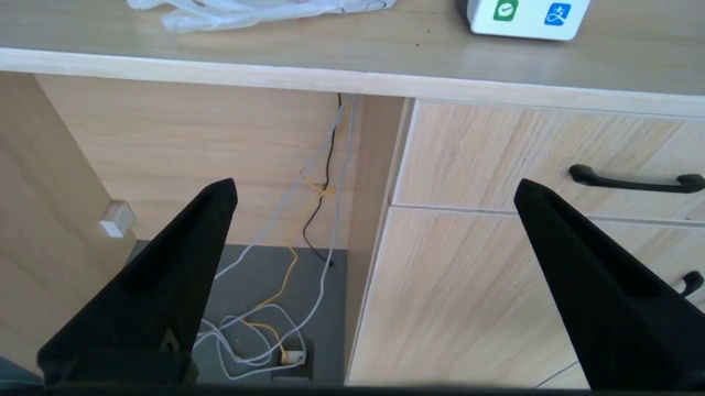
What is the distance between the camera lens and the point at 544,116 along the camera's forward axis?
301mm

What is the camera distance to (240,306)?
1135mm

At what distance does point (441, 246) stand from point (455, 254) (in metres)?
0.029

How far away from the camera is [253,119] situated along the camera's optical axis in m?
0.891

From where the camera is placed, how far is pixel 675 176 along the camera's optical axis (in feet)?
1.171

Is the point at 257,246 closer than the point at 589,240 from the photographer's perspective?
No

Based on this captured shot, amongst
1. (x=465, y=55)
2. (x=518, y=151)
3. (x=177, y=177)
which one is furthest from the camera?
(x=177, y=177)

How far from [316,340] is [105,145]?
798mm

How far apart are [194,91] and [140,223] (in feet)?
1.953

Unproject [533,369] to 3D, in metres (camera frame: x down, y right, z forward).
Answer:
(0.338, 0.389, 0.779)

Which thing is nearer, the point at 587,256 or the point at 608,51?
the point at 587,256

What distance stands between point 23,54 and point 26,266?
80.9 centimetres

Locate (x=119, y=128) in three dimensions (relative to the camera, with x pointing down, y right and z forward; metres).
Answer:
(-0.210, -0.589, 0.930)

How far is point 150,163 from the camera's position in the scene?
3.325 feet

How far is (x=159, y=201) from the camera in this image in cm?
113.1

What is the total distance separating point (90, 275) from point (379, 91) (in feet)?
3.702

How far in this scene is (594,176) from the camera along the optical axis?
1.106 feet

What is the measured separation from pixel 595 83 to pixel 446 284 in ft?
1.095

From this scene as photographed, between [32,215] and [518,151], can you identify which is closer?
[518,151]

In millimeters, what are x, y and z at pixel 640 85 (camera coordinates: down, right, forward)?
(-98, 227, 284)

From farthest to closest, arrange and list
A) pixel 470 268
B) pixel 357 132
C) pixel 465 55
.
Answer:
pixel 357 132
pixel 470 268
pixel 465 55

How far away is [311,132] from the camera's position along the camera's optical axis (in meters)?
0.912

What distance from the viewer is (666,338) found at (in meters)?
0.071
